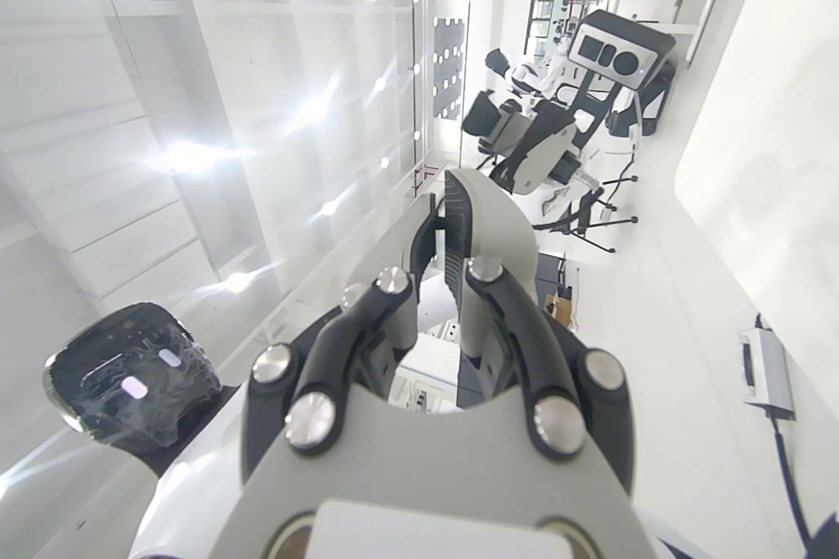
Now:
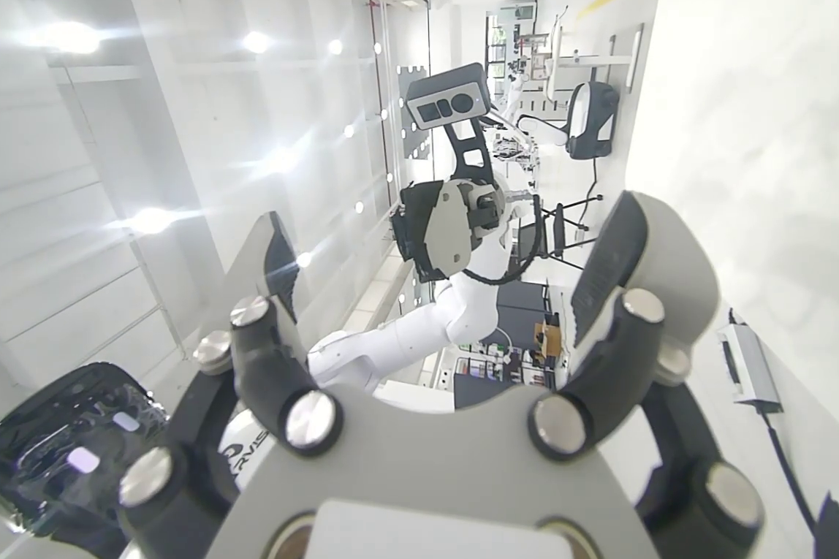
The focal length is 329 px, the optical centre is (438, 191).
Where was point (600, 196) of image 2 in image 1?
[635, 178]
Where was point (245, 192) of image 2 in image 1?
[276, 138]
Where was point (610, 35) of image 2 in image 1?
out of view
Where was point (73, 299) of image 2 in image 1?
[124, 223]
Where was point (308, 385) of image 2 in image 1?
on the gripper
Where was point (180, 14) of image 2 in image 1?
out of view
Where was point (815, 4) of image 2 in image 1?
out of view
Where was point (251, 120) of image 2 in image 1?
[285, 66]
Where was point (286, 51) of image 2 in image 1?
out of view
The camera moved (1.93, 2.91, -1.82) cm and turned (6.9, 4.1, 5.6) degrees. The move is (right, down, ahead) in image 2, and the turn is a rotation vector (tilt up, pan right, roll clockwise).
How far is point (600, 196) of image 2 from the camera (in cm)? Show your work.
In image 1: (635, 178)
Lens distortion: small
Corrected for the turn = (635, 178) rotated by (-6.9, -4.1, -5.6) degrees = (604, 200)
Shift in x = 604 - 600 = 4 px, too small to triangulate
Depth: about 296.2 cm
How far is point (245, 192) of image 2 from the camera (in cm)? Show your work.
In image 1: (276, 138)
Lens distortion: small
Corrected for the turn = (276, 138) rotated by (-6.9, -4.1, -5.6) degrees = (245, 194)
Shift in y = 194 - 192 = 2 px, too small to triangulate
Depth: about 443.7 cm
